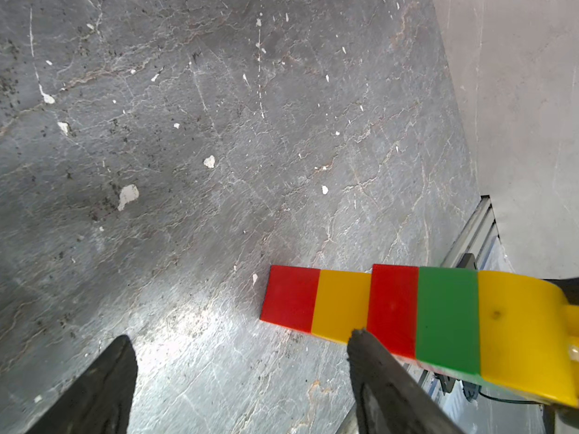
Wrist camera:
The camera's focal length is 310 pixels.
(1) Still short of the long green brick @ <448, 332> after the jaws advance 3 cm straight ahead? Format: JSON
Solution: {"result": false}
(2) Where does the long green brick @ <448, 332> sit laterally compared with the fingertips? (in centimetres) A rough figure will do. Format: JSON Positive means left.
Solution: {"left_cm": -7}
